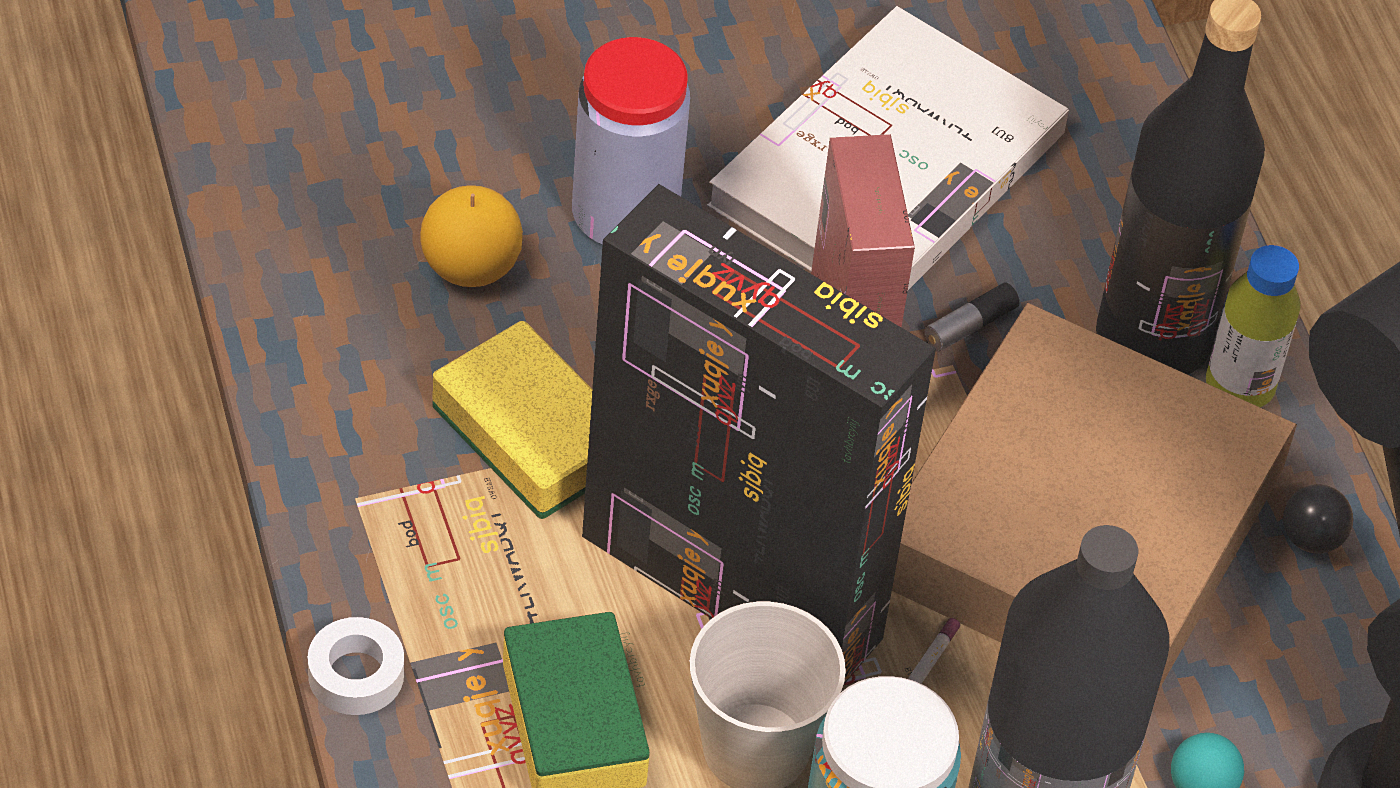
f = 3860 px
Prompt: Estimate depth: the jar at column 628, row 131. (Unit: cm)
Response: 241 cm

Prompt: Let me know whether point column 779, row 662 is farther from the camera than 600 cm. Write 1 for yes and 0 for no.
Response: 0

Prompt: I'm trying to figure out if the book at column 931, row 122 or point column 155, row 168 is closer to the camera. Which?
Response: The book at column 931, row 122

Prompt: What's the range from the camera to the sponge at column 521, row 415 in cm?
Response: 237 cm

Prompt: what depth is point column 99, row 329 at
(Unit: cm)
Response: 326 cm

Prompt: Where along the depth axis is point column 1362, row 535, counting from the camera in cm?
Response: 240 cm

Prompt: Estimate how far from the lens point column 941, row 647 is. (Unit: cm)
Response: 232 cm

